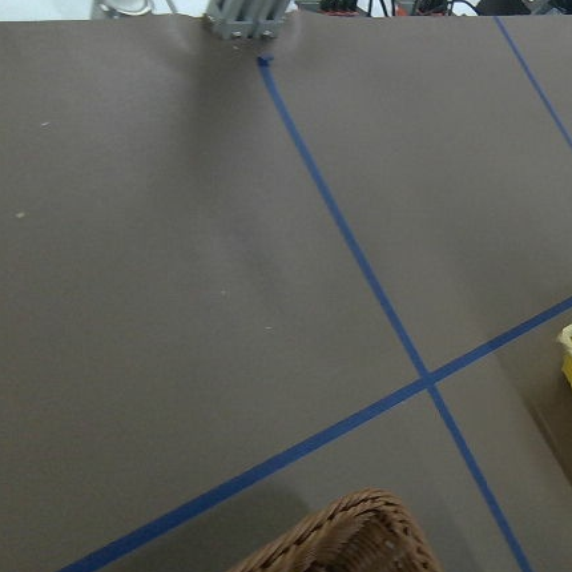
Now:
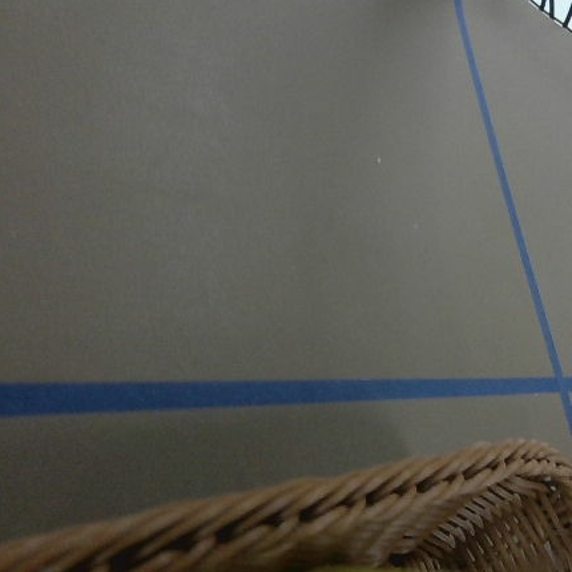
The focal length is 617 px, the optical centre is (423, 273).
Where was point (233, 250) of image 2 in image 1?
[129, 432]
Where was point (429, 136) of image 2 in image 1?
[264, 237]
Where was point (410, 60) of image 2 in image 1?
[231, 175]
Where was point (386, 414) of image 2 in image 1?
[275, 483]
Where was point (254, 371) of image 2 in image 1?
[169, 505]
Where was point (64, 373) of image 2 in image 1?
[51, 568]
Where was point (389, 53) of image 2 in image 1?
[209, 183]
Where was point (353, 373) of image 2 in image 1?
[242, 468]
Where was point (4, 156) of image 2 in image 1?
out of view
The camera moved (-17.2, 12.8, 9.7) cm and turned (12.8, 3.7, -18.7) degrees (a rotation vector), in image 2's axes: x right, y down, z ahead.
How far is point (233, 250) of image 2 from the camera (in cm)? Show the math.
Same point in image 1: (129, 432)
Lens distortion: small
Without the rotation = (129, 432) rotated by (-12.8, -3.7, 18.7) degrees = (-8, 471)
Shift in x = -8 - 233 = -241 px
Pixels from centre = -8 - 423 = -431 px
Depth = (focal length · move right - pixels from centre · move ahead) / shift = (617 · (-17.2) - (-431) · 9.7) / (-241) = (-10612.4 - (-4180.7)) / (-241) = -6431.7 / (-241) = 26.7 cm
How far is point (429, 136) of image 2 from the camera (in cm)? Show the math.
Same point in image 1: (264, 237)
Lens distortion: small
Without the rotation = (264, 237) rotated by (-12.8, -3.7, 18.7) degrees = (219, 317)
Shift in x = 219 - 429 = -210 px
Pixels from centre = 219 - 423 = -204 px
Depth = (focal length · move right - pixels from centre · move ahead) / shift = (617 · (-17.2) - (-204) · 9.7) / (-210) = (-10612.4 - (-1978.8)) / (-210) = -8633.6 / (-210) = 41.1 cm
